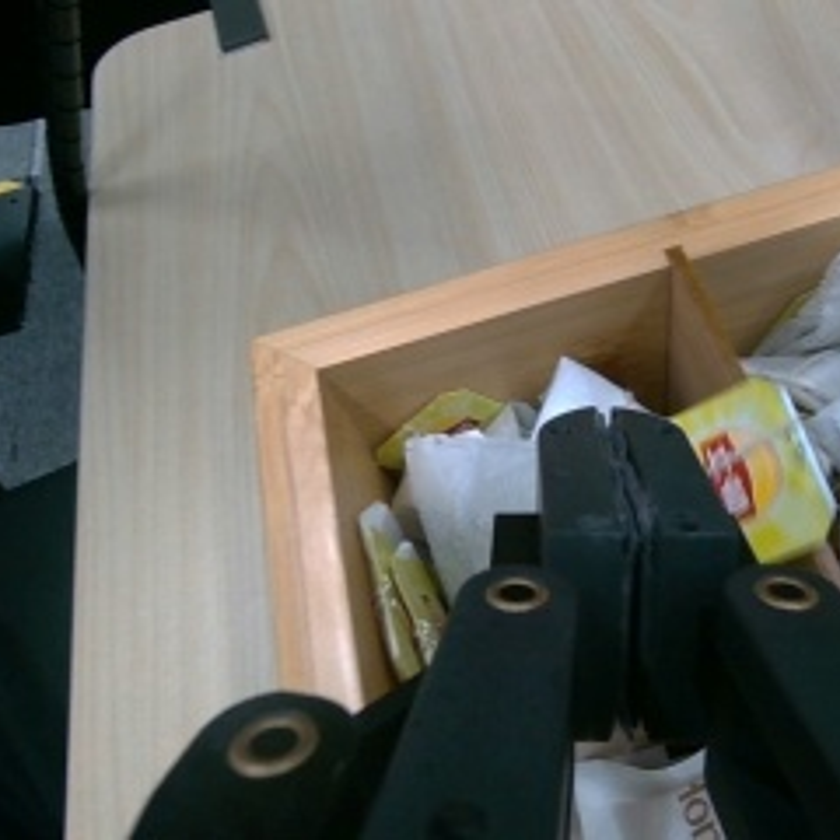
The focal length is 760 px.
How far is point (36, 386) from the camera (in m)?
1.030
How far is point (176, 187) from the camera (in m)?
0.278
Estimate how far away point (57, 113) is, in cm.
26.3
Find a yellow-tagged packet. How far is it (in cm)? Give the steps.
Location: (743, 428)
Edge pixels: (721, 393), (811, 547)
Span in pixels = √((811 - 721)² + (547 - 393)²) = 178 px
Physical span ≈ 2.6 cm
Distance = focal length × physical span / span in pixels = 760 × 2.6 / 178 = 11.1 cm
